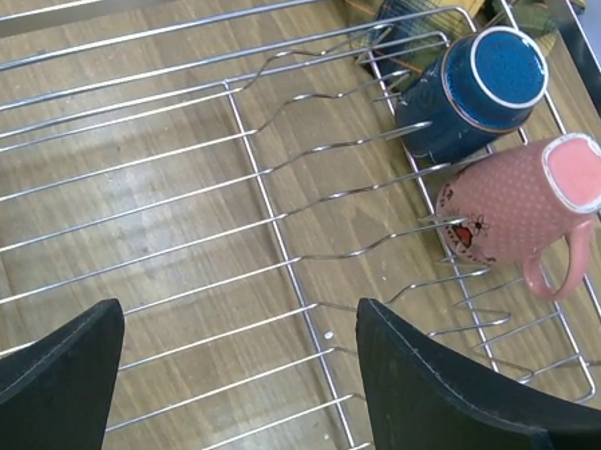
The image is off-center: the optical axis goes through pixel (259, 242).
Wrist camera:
Question: I'm trying to figure out where the pink mug is compared to the tips of the gripper fingers. Can you give me x, y, z in cm? The axes follow the camera: x right, y down, z forward.
Answer: (15.2, -4.5, 13.5)

Question: Compute the offset of the blue cup from the fingertips (where they meet when closed) in the camera frame, x right, y down, z forward, in cm.
Answer: (13.0, -10.6, 14.0)

